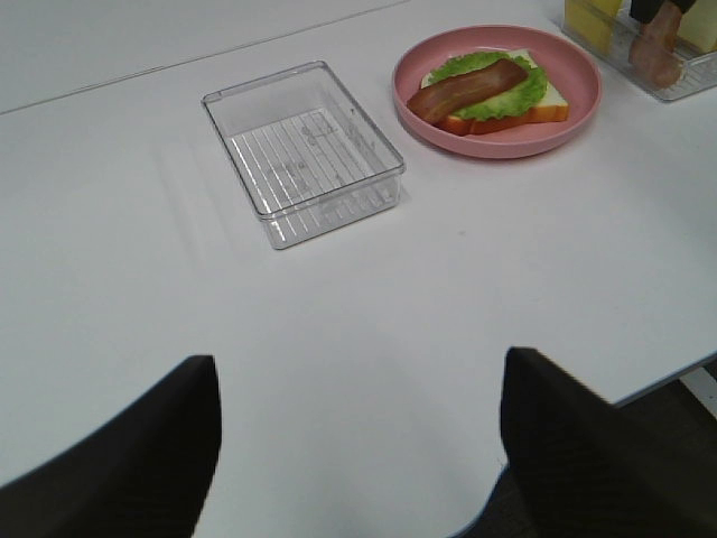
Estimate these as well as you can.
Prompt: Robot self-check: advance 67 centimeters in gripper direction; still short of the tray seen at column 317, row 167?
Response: nope

